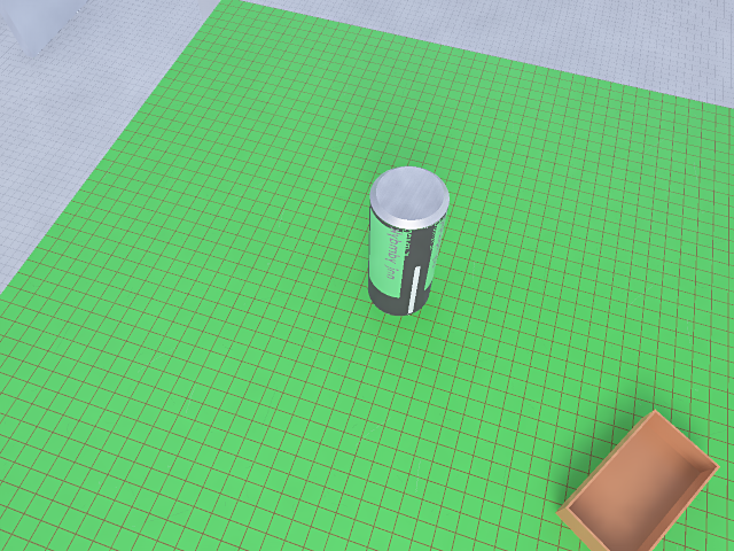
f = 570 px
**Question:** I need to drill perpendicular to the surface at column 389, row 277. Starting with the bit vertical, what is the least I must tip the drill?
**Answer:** 90 deg.

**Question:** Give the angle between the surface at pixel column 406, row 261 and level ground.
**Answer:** 90 deg.

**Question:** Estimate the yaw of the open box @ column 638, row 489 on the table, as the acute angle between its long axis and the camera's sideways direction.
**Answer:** 41 deg.

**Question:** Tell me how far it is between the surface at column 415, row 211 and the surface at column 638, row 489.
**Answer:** 25.7 centimeters.

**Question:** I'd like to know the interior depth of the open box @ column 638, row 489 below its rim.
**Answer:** 2.2 centimeters.

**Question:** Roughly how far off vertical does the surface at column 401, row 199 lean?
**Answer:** 90 deg.

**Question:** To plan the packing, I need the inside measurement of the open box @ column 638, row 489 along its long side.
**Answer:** 10.0 centimeters.

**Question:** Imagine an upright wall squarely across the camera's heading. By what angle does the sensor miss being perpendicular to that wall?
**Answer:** 30 deg.

